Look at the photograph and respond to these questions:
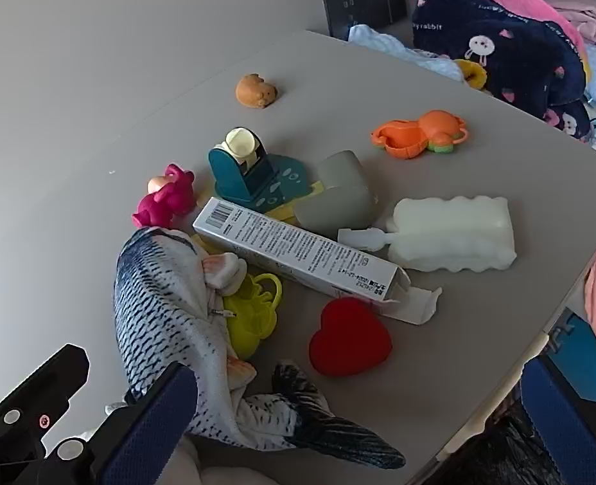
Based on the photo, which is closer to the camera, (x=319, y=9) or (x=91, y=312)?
(x=91, y=312)

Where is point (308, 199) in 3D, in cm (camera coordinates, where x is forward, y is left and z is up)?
(28.1, -0.7, 3.1)

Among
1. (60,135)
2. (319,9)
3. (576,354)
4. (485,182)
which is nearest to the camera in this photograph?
(485,182)

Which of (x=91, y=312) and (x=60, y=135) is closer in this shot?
(x=91, y=312)

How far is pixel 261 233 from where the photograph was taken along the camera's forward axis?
0.256m

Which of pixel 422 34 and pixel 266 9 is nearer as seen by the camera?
pixel 266 9

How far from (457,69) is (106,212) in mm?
445

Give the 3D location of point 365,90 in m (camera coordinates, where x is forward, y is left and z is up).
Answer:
(0.397, -0.068, 0.163)

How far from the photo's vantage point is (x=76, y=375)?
134mm

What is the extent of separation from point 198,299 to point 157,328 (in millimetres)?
29

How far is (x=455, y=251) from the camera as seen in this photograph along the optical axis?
0.750 feet

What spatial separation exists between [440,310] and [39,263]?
39.9cm

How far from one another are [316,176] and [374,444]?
225 mm

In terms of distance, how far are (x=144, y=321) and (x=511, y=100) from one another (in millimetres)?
518

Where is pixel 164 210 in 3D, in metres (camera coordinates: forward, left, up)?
(0.322, 0.114, 0.027)

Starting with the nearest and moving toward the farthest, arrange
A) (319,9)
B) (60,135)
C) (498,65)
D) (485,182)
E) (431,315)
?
(431,315) < (485,182) < (60,135) < (498,65) < (319,9)

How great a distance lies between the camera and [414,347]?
22.3 centimetres

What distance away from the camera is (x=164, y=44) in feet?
1.448

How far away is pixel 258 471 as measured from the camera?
0.627 ft

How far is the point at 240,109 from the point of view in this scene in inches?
16.88

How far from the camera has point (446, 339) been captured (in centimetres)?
22.0

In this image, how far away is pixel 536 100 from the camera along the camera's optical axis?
0.443 metres

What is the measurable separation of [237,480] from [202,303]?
98 mm
